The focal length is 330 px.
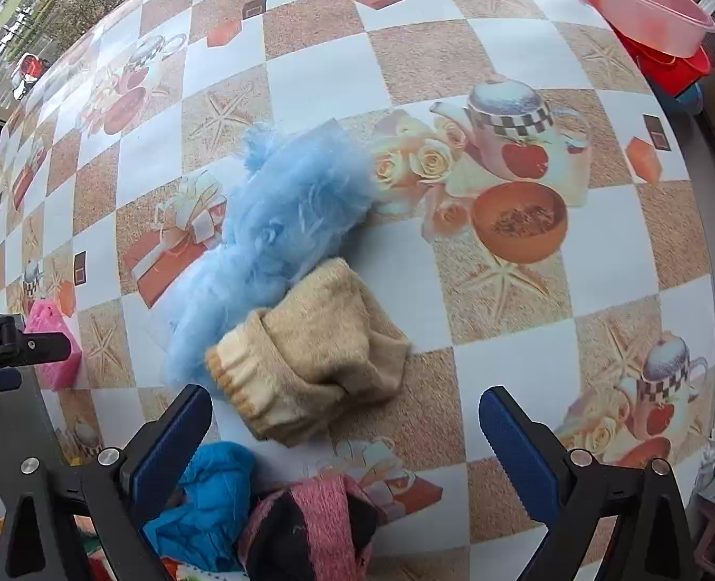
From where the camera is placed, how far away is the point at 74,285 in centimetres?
18.7

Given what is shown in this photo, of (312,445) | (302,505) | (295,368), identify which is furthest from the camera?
(312,445)

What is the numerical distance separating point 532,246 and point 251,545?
0.638 feet

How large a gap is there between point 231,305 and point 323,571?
0.132 m

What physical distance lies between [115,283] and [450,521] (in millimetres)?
256

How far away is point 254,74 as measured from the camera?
0.165 metres

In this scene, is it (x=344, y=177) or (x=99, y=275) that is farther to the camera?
(x=99, y=275)

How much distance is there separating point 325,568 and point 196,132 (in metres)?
0.254

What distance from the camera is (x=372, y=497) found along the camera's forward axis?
0.148 metres

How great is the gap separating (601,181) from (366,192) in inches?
5.16

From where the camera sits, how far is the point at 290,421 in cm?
10.3

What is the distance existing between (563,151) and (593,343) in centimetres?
10.1

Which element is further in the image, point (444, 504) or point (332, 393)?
point (444, 504)

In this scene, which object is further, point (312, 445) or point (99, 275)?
point (99, 275)

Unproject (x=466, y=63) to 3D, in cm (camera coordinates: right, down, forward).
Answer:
(6.4, -12.9, 14.5)

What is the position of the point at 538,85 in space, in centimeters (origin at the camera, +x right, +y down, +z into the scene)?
(10.5, -11.7, 13.8)

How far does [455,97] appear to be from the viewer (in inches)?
5.77

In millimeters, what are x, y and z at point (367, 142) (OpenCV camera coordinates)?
(6, -75, 154)

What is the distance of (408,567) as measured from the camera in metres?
0.143

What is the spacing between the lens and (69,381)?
0.590ft

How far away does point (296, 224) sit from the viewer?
0.387 feet

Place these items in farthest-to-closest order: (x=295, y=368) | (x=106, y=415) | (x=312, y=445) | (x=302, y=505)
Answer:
(x=106, y=415), (x=312, y=445), (x=302, y=505), (x=295, y=368)

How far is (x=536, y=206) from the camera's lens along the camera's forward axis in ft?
0.459
